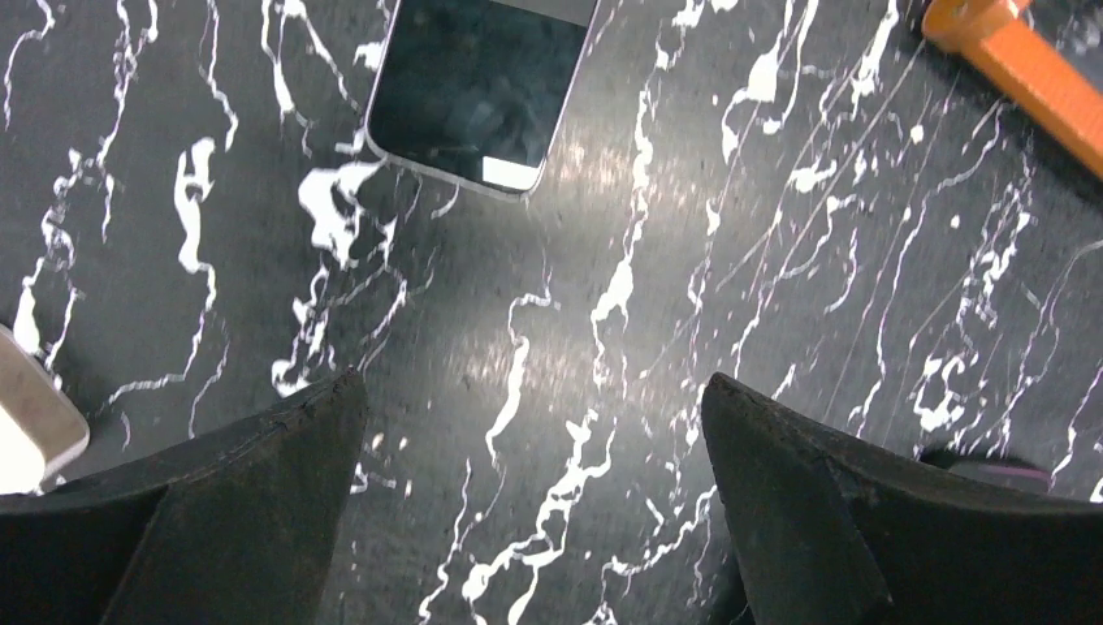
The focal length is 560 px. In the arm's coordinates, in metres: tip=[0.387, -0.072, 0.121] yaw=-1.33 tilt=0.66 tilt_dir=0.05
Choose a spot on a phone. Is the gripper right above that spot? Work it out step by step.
Phone: at (480, 55)
Where the gripper would land: (502, 305)
Error right in the image ≈ -0.008 m
Error up in the image ≈ 0.101 m
Image right, in the arm's axes = (cos(yaw), sin(yaw)) = (cos(-1.33), sin(-1.33)) = (0.238, -0.971)
Image up, in the arm's axes = (-sin(yaw), cos(yaw)) = (0.971, 0.238)
Move = error right × image right + error up × image up = -0.008 × (0.238, -0.971) + 0.101 × (0.971, 0.238) = (0.096, 0.032) m
Goal = tip + move = (0.387, -0.072) + (0.096, 0.032) = (0.483, -0.040) m
Distance to move = √(0.096² + 0.032²) = 0.101 m
Lined up (within 0.02 m)? 0.101 ≥ 0.02, so no
